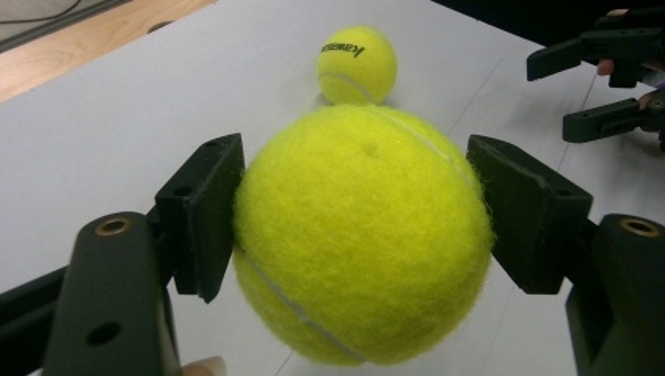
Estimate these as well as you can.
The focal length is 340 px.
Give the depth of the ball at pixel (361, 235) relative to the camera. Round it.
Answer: 8 centimeters
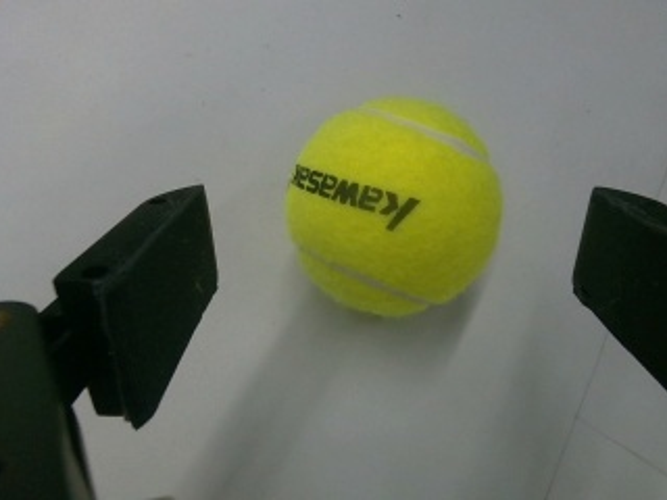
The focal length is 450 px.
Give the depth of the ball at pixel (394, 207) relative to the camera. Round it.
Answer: 11 centimeters
